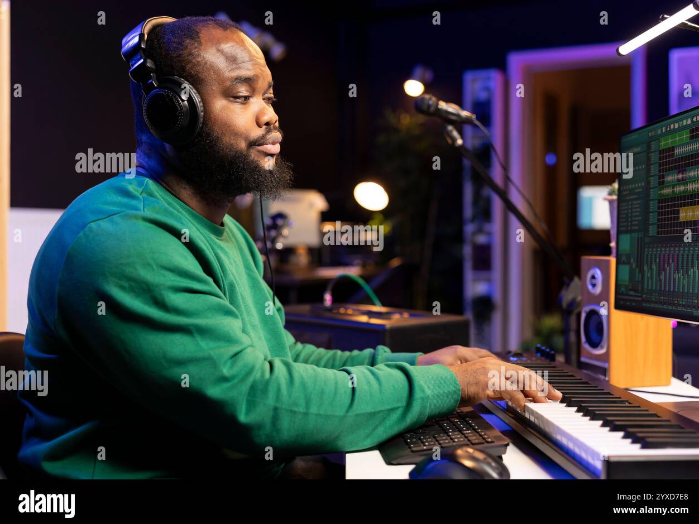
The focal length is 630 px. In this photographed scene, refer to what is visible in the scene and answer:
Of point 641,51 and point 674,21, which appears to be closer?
point 674,21

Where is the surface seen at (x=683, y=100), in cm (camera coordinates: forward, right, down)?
(504, 266, -129)

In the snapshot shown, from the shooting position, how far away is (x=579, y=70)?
782 centimetres

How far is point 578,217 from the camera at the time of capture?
22.3 ft

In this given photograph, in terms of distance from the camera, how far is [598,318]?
1552 mm

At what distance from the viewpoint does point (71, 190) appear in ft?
13.0

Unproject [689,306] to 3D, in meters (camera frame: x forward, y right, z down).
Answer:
(1.19, 0.64, 0.08)

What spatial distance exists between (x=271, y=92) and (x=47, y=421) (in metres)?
0.73

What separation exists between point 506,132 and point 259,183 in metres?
4.88

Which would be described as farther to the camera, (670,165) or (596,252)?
(596,252)

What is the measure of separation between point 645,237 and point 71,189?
3529mm

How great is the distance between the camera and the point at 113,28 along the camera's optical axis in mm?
4151

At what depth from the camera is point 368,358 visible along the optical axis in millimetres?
1432

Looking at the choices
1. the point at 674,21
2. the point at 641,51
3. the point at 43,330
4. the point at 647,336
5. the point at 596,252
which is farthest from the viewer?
the point at 641,51

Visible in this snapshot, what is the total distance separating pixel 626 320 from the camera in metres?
1.50

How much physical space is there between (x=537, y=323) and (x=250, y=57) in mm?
4697

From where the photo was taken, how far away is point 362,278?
5042mm

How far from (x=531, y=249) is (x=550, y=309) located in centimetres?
87

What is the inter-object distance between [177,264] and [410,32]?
5.90m

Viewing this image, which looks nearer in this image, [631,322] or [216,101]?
[216,101]

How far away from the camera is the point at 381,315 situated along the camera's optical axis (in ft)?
7.41

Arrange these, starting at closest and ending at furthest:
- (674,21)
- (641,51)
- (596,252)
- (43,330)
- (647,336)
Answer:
(43,330) < (674,21) < (647,336) < (596,252) < (641,51)

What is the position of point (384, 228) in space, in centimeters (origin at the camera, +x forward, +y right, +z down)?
(574, 32, -30)
